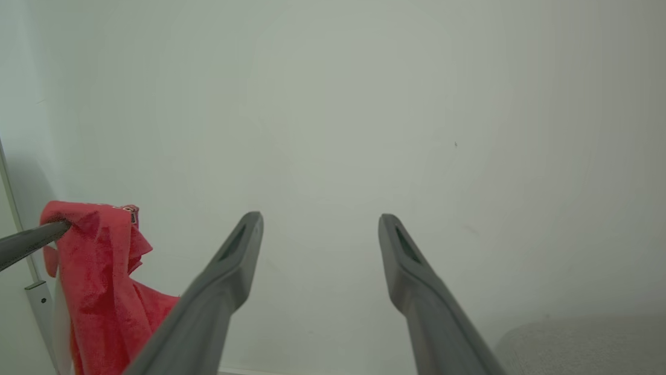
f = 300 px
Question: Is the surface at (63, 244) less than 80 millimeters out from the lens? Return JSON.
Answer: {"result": false}

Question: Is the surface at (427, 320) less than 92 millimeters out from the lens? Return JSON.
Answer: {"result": true}

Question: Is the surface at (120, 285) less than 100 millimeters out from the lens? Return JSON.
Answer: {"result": false}

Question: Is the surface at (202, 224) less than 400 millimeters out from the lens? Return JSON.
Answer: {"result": false}

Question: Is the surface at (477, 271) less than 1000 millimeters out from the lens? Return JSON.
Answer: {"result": true}

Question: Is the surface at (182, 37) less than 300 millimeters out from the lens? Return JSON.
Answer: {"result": false}

